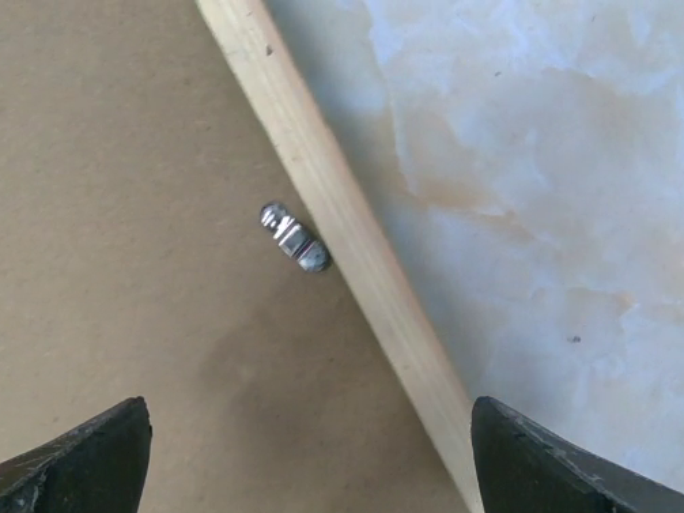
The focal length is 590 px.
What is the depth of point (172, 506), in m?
0.19
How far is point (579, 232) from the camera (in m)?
0.17
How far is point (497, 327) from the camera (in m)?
0.17
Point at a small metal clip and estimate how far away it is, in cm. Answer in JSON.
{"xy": [298, 244], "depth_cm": 16.7}
